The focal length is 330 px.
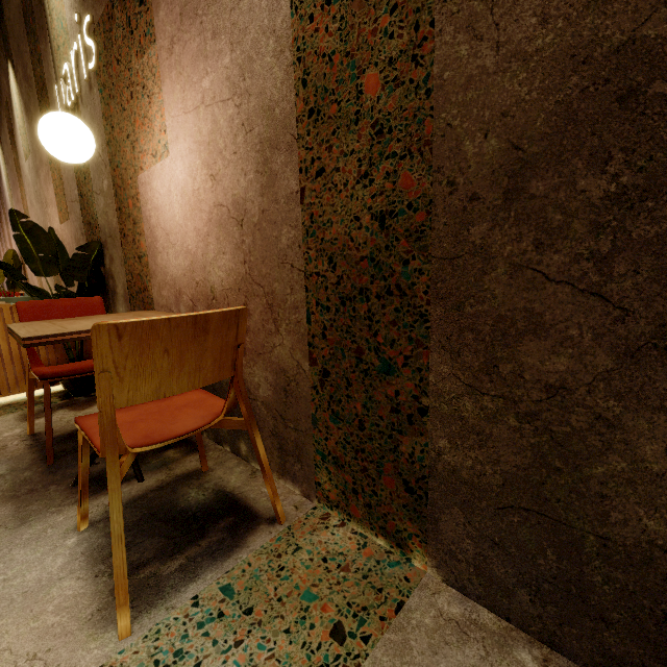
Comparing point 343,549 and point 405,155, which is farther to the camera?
point 343,549

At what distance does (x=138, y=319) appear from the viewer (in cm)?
88

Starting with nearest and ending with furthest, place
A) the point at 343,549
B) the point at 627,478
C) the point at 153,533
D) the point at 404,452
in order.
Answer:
the point at 627,478
the point at 404,452
the point at 343,549
the point at 153,533

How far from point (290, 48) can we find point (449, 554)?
1.69m

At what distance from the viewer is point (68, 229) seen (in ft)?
11.7

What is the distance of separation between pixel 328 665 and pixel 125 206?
2693 millimetres

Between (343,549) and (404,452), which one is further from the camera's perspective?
(343,549)

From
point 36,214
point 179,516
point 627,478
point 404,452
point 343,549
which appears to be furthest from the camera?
point 36,214

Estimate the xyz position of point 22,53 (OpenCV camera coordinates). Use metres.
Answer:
(-3.45, -3.10, 3.70)

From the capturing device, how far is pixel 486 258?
800 millimetres

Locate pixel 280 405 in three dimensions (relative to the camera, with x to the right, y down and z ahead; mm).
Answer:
(-230, 317, 1459)

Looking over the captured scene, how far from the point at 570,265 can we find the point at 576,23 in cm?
45

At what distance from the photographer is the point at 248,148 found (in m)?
1.33

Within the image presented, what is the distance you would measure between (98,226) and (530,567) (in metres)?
3.51

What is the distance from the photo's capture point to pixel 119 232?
2.50 meters

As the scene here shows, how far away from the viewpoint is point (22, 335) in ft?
4.06

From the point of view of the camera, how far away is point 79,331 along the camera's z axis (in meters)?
1.30

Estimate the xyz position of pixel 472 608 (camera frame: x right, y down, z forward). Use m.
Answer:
(0.40, 0.78, 0.95)

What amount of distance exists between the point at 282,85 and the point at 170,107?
0.90 metres

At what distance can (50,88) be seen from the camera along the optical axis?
3.15 m

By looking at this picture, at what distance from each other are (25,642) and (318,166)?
161 cm

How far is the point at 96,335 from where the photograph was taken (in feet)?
2.74

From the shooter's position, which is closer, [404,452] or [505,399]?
[505,399]
